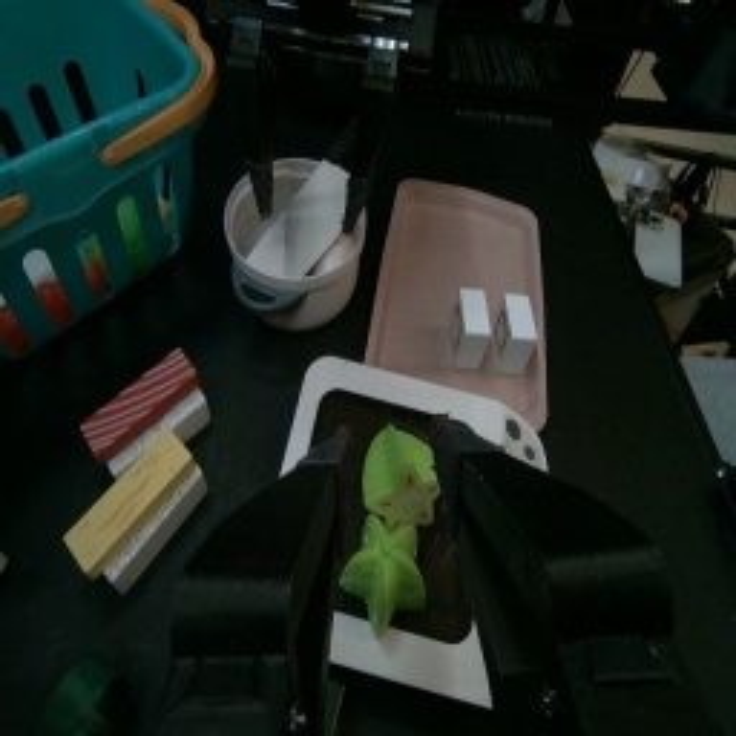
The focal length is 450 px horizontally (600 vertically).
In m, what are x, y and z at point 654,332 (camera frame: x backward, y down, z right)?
(-0.391, -0.026, 0.249)

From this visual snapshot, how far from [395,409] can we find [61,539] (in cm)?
21.0

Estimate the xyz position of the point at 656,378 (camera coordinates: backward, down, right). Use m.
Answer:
(-0.368, 0.004, 0.237)

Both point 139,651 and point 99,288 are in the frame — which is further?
point 99,288

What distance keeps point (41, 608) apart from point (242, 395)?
14.7cm

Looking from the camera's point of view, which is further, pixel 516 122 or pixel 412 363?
pixel 516 122

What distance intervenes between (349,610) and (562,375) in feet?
0.738

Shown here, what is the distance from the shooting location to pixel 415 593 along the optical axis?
0.230 metres

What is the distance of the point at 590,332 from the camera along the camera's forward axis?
15.08 inches

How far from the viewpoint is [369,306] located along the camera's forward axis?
0.371 m

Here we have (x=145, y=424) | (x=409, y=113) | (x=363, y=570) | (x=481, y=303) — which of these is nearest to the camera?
(x=363, y=570)

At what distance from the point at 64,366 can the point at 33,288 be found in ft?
0.161

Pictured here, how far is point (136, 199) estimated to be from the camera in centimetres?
30.8

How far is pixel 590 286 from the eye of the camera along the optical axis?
0.408 metres

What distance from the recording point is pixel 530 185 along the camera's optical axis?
46.7cm

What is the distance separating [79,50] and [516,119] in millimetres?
438

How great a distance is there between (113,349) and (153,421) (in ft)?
0.255

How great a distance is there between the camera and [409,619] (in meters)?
0.237

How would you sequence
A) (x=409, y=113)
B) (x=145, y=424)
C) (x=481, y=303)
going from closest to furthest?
1. (x=145, y=424)
2. (x=481, y=303)
3. (x=409, y=113)

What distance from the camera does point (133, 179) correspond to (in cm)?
29.6

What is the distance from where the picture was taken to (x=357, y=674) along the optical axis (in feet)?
0.808

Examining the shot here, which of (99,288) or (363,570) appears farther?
(99,288)

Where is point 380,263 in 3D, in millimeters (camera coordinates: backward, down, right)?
(-395, -71, 10)
